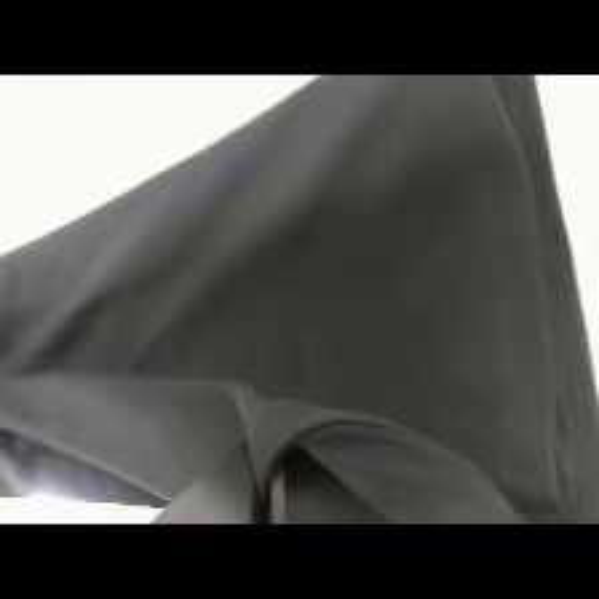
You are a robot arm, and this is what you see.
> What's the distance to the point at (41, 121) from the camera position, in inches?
Approx. 16.6 inches.
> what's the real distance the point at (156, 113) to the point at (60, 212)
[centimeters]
Approx. 13.0 centimeters.
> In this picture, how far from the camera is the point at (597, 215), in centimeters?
Approx. 20.0 centimeters.
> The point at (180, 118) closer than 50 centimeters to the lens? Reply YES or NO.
YES.
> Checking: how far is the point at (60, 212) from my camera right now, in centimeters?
Approx. 42.8 centimeters.
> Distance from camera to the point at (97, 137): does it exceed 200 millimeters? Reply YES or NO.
YES.
